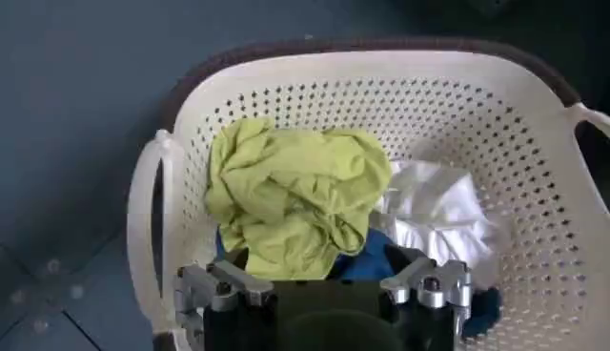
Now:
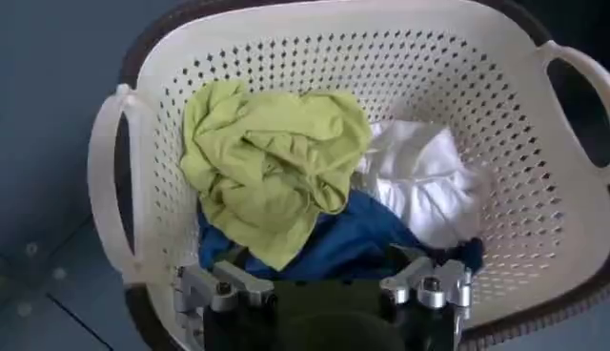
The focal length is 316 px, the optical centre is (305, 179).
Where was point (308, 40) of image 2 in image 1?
[337, 85]
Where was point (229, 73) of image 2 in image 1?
[257, 111]
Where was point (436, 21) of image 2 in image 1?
[462, 73]
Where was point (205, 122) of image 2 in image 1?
[232, 159]
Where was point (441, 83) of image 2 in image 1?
[464, 128]
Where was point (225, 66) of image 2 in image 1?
[255, 105]
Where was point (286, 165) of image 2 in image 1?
[307, 204]
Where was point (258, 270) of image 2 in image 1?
hidden
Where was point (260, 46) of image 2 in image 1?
[290, 88]
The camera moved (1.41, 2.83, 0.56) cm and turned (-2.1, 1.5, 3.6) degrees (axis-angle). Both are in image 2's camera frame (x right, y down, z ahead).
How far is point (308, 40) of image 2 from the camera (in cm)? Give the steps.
Same point in image 1: (337, 85)
Lens distortion: small
With the camera's turn undone = (337, 85) rotated by (2.1, -1.5, -3.6) degrees = (323, 71)
Parallax in y = 71 - 40 = 31 px
Pixels from centre = 71 - 179 = -108 px
Depth = (focal length * move down - pixels from centre * move ahead) / parallax = (316 * 2.83 - (-108) * 0.56) / 31 = (894.28 - (-60.48)) / 31 = 954.76 / 31 = 30.8 cm
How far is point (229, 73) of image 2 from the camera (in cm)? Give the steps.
Same point in image 1: (257, 111)
Lens distortion: small
With the camera's turn undone = (257, 111) rotated by (2.1, -1.5, -3.6) degrees = (243, 102)
Parallax in y = 102 - 73 = 29 px
Pixels from centre = 102 - 179 = -77 px
Depth = (focal length * move down - pixels from centre * move ahead) / parallax = (316 * 2.83 - (-77) * 0.56) / 29 = (894.28 - (-43.12)) / 29 = 937.4 / 29 = 32.3 cm
